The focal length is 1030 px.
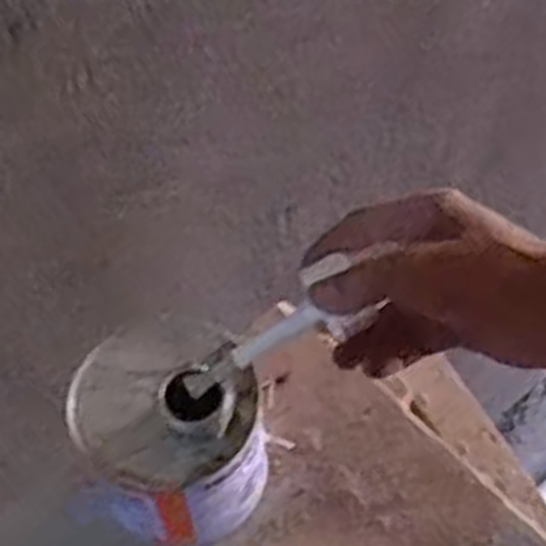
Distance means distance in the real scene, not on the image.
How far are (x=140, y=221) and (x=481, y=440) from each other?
415 mm

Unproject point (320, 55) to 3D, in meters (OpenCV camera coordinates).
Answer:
(0.047, -0.215, 1.028)

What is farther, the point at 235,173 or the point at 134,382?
the point at 235,173

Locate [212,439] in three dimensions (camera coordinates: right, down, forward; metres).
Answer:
(-0.031, 0.085, 0.520)

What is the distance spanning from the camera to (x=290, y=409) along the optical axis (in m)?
0.627

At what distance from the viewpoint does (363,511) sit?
59.1 cm

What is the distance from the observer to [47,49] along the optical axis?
78.7 cm

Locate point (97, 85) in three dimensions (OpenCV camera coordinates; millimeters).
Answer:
(-143, -152, 843)

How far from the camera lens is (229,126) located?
38.92 inches

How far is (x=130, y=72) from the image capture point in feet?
2.812

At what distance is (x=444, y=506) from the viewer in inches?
23.28

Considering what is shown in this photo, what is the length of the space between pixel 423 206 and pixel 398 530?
0.195 metres

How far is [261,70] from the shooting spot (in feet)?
3.241

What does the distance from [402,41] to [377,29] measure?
0.107ft

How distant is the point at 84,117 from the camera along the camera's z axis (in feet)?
2.828

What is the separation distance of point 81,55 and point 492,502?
0.464 metres

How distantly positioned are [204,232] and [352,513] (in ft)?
1.548

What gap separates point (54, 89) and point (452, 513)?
1.492 ft

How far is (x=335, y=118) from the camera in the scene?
1056 millimetres
